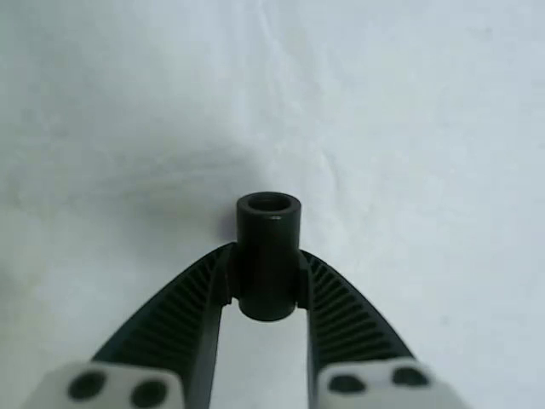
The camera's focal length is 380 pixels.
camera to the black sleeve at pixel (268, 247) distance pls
The camera is 4.5 inches from the black sleeve at pixel (268, 247).

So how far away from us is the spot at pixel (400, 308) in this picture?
I'd estimate 5.9 inches.

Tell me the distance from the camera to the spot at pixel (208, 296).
I'd estimate 4.0 inches.

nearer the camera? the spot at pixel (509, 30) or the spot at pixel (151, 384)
That's the spot at pixel (151, 384).

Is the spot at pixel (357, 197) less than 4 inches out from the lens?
no

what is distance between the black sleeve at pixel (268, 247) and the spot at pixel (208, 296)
~0.9 inches

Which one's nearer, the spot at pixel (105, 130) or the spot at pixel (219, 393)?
Going with the spot at pixel (105, 130).

